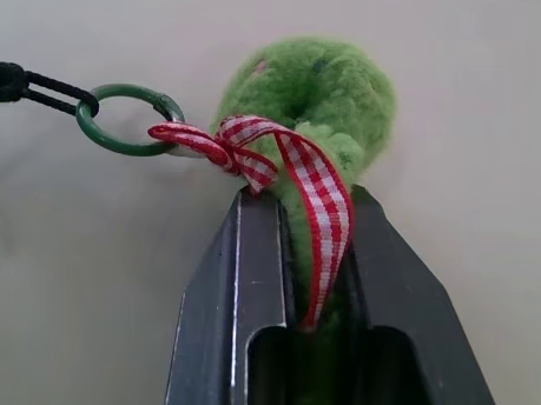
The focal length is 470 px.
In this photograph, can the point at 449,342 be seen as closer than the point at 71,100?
Yes

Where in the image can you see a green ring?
(127, 119)

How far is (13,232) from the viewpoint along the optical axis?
3.71 inches

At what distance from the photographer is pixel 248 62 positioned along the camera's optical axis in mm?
101

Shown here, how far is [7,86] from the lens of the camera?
0.293 ft

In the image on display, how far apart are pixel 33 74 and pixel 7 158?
0.76 inches

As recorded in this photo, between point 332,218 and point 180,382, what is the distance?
0.03 metres

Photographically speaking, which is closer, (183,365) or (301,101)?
(183,365)

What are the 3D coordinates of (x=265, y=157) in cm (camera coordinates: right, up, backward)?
(-0.1, 0.8, -8.3)

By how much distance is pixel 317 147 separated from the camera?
0.08 meters

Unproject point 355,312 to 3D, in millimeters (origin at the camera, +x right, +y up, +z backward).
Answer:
(11, -14, -61)

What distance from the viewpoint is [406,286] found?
0.06 m

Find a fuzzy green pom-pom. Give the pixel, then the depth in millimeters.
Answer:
(320, 101), 97 millimeters

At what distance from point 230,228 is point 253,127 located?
0.02 meters

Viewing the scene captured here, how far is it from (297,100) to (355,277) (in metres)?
0.05

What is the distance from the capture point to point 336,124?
0.09 m

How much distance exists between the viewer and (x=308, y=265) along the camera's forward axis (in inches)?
2.73

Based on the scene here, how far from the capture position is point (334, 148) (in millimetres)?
86
